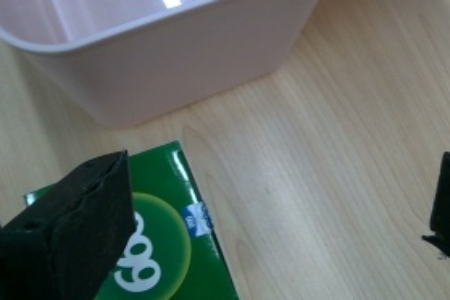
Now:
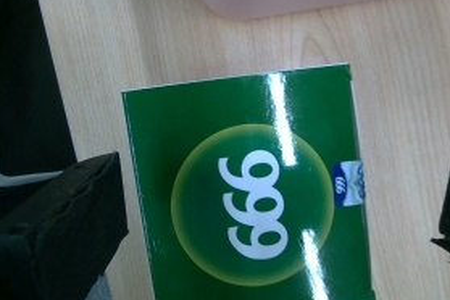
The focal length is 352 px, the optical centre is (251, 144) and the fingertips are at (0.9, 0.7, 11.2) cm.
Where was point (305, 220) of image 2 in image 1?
[170, 252]
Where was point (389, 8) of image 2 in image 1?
[241, 93]
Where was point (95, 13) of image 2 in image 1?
[19, 148]
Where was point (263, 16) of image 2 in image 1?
[147, 120]
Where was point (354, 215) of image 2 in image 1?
[205, 241]
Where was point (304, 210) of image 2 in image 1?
[167, 246]
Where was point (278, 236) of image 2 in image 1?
[152, 270]
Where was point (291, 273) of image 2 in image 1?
[170, 295]
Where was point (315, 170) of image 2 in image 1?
[169, 215]
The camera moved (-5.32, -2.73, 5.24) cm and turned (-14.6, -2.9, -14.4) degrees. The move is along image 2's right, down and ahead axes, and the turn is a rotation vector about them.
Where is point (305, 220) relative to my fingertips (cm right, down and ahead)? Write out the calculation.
Match in image 1: (170, 252)
Lens distortion: small
Corrected for the turn = (170, 252) rotated by (14.6, 2.9, 14.4) degrees = (179, 139)
Shift in x = 179 − 305 = -126 px
Pixels from centre = 179 − 251 = -72 px
Depth = (focal length × move right − pixels from centre × move ahead) / shift = (352 × (-5.32) − (-72) × 5.24) / (-126) = (-1872.64 − (-377.28)) / (-126) = -1495.36 / (-126) = 11.9 cm
Right of the camera = (x − centre x) × depth / focal length = (305 − 251) × 11.9 / 352 = 1.8 cm
Down from the camera = (y − centre y) × depth / focal length = (220 − 144) × 11.9 / 352 = 2.6 cm
Offset = (right, down, depth) − fingertips = (1.8, 2.6, 11.9) − (0.9, 0.7, 11.2) = (0.9, 1.9, 0.7) cm
Would closing now pinch that exact spot? no
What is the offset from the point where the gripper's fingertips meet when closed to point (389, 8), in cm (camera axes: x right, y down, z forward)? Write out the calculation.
Match in image 1: (241, 93)
Lens distortion: small
Corrected for the turn = (241, 93) rotated by (14.6, 2.9, 14.4) degrees = (284, -2)
Shift in x = 284 − 389 = -105 px
Pixels from centre = 284 − 251 = 33 px
Depth = (focal length × move right − pixels from centre × move ahead) / shift = (352 × (-5.32) − 33 × 5.24) / (-105) = (-1872.64 − 172.92) / (-105) = -2045.56 / (-105) = 19.5 cm
Right of the camera = (x − centre x) × depth / focal length = (389 − 251) × 19.5 / 352 = 7.6 cm
Down from the camera = (y − centre y) × depth / focal length = (8 − 144) × 19.5 / 352 = -7.5 cm
Offset = (right, down, depth) − fingertips = (7.6, -7.5, 19.5) − (0.9, 0.7, 11.2) = (6.7, -8.2, 8.3) cm
Would closing now pinch that exact spot? no
